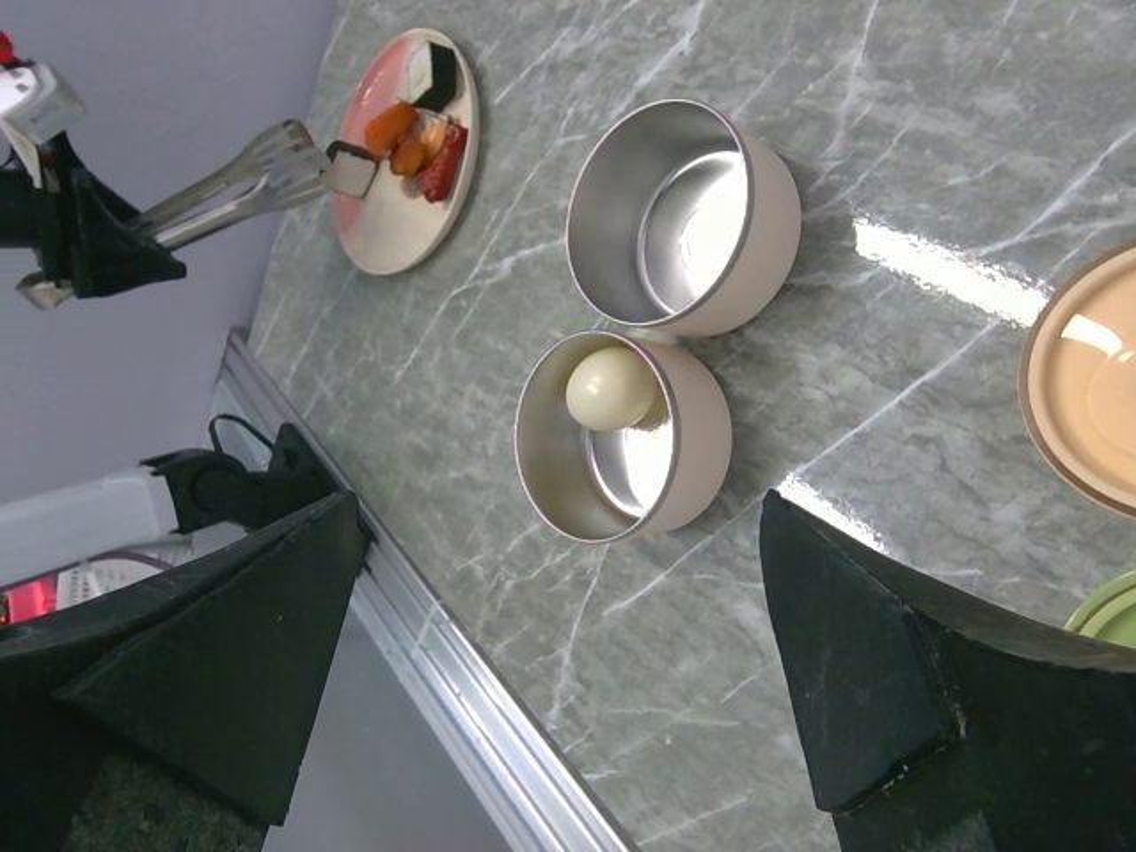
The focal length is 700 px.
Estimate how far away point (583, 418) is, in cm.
40.9
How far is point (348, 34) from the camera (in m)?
0.693
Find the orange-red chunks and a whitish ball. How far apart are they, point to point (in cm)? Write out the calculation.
Orange-red chunks: pixel (416, 142), depth ≈ 55.7 cm
Whitish ball: pixel (607, 386), depth ≈ 40.2 cm
Difference across the image ≈ 25.1 cm
Depth difference = 55.7 − 40.2 = 15.5 cm
Straight-line distance = √(difference across the image² + depth difference²) = √(25.1² + 15.5²) = 29.5 cm
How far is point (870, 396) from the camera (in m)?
0.342
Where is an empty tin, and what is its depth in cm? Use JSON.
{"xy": [686, 205], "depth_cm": 41.1}
